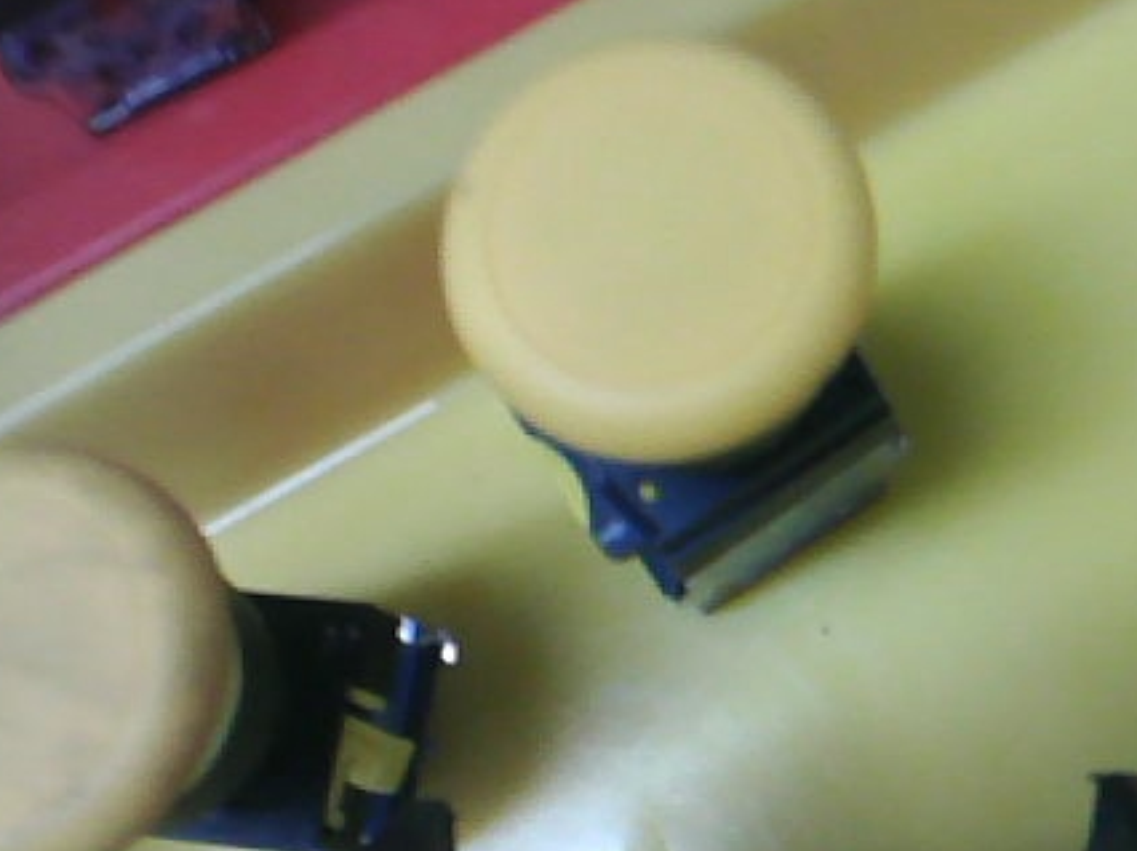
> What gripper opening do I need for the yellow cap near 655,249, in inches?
about 1.5 in
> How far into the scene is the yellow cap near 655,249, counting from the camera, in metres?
about 0.116 m
